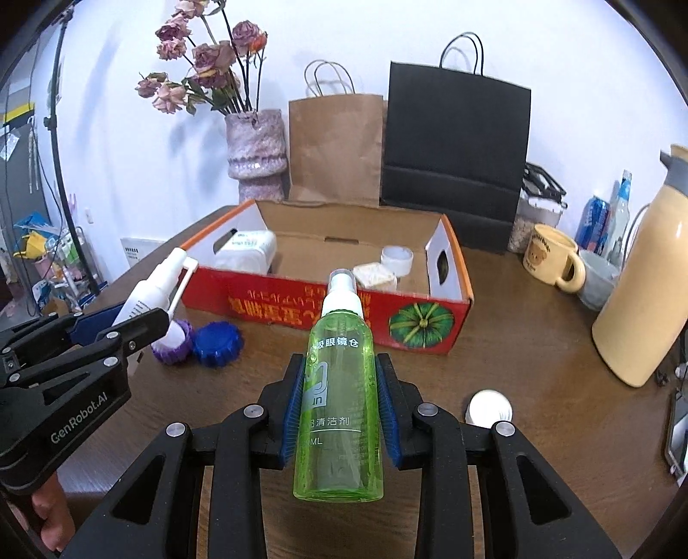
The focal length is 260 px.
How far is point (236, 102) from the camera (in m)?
0.385
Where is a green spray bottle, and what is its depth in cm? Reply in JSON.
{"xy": [338, 447], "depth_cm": 7.6}
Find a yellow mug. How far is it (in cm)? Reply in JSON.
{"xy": [550, 257], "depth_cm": 32.9}
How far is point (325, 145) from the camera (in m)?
0.462
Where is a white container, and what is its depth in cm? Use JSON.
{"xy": [249, 251], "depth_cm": 28.9}
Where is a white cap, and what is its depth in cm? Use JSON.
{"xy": [488, 406], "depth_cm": 17.5}
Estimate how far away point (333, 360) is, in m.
0.101
